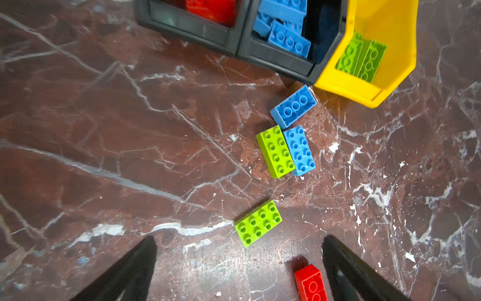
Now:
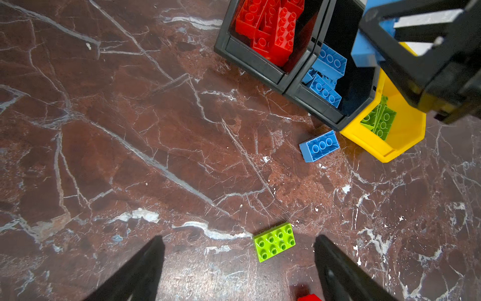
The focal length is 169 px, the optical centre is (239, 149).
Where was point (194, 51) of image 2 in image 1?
[120, 32]
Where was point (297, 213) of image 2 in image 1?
[280, 187]
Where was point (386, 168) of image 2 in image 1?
[378, 113]
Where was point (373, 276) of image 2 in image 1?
[376, 232]
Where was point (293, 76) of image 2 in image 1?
[240, 31]
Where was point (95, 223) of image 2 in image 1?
[54, 251]
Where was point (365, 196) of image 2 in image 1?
[357, 150]
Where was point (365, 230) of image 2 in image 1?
[362, 186]
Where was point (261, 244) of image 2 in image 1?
[243, 230]
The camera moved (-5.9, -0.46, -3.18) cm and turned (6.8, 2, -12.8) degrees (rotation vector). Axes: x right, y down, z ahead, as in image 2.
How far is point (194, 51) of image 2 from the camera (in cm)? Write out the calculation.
In image 1: (120, 32)
Lens distortion: small, but non-square pixels can throw off triangulation
Estimated depth ≈ 25.9 cm
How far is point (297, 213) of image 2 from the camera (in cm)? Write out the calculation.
In image 1: (280, 187)
Lens distortion: small
Without the rotation = (280, 187) rotated by (-6.8, -2, 12.8) degrees = (263, 216)
Parallax in x = 263 − 297 = -34 px
Pixels from centre = 263 − 239 = 24 px
Depth = (focal length × move right − pixels from centre × move ahead) ÷ parallax = (169 × (-5.9) − 24 × (-3.18)) ÷ (-34) = (-997.1 − (-76.32)) ÷ (-34) = -920.78 ÷ (-34) = 27.1 cm
